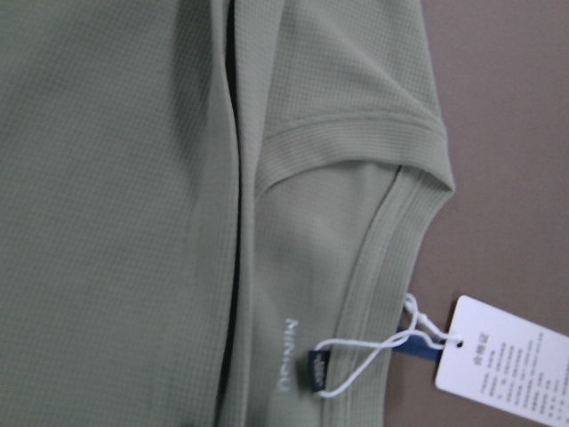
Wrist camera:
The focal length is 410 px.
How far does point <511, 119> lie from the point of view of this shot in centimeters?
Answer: 20.1 centimetres.
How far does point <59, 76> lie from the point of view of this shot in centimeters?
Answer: 15.3 centimetres.
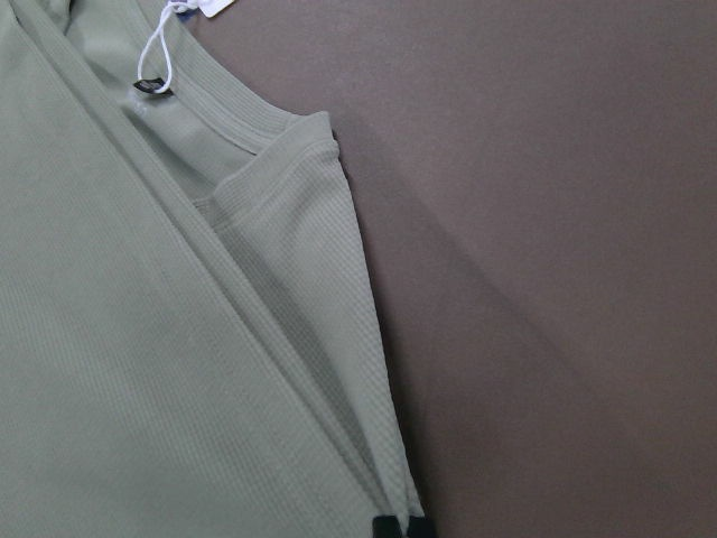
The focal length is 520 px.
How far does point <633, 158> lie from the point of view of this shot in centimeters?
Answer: 20.8 centimetres.
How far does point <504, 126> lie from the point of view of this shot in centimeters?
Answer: 22.2 centimetres.
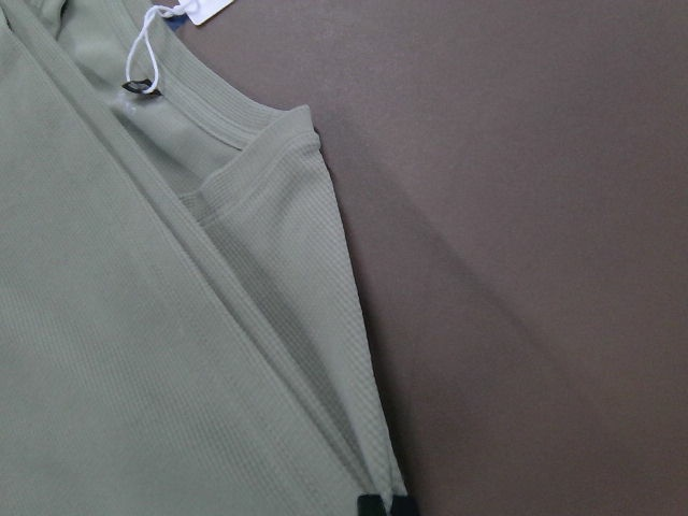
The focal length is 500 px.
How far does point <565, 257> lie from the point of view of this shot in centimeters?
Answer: 20.2 centimetres.
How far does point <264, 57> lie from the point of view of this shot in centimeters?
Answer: 25.4 centimetres.
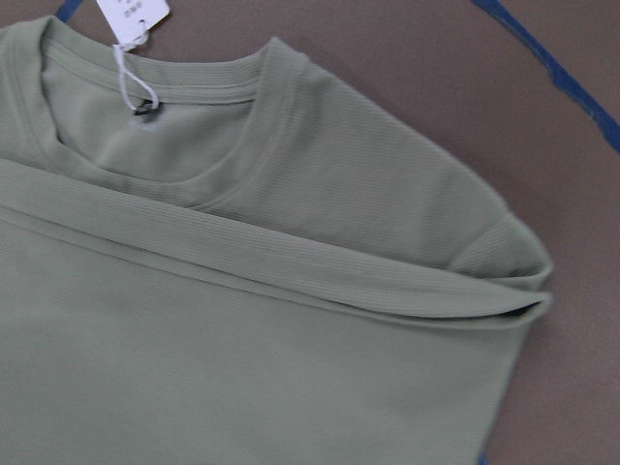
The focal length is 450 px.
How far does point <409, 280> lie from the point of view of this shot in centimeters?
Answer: 27.0 centimetres.
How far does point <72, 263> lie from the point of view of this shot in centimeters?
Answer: 32.0 centimetres.
